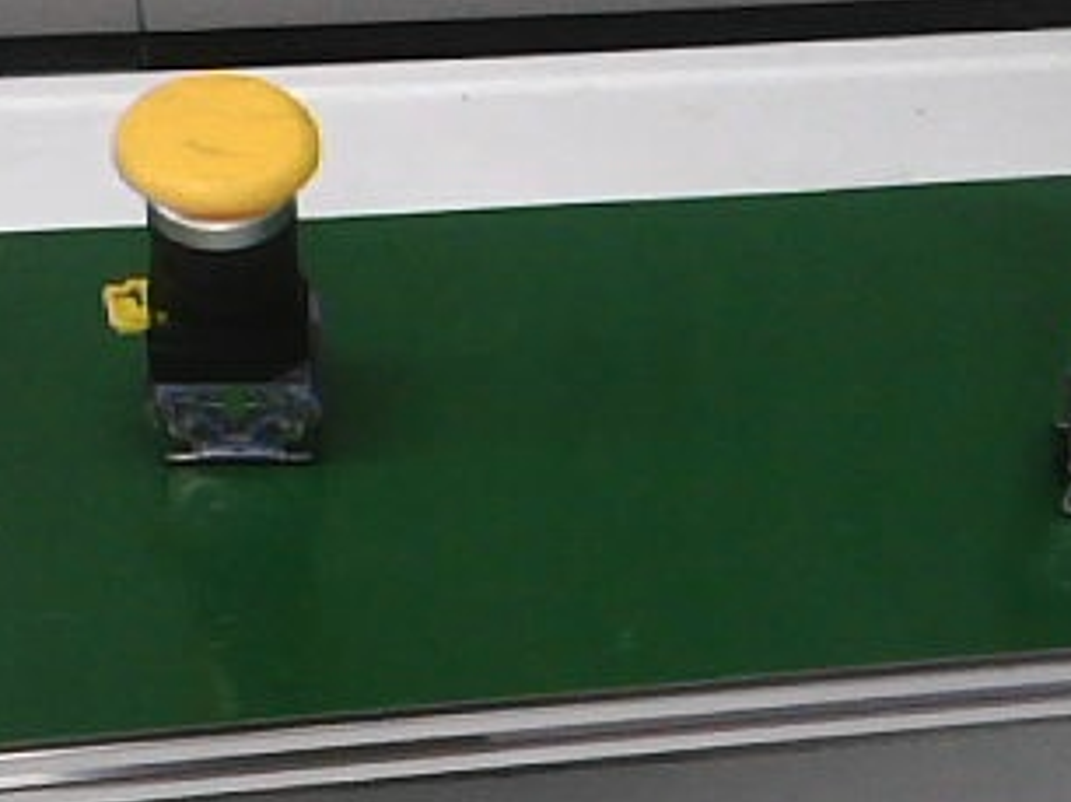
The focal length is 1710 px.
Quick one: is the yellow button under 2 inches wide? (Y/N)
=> Y.
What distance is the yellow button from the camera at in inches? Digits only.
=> 12.6
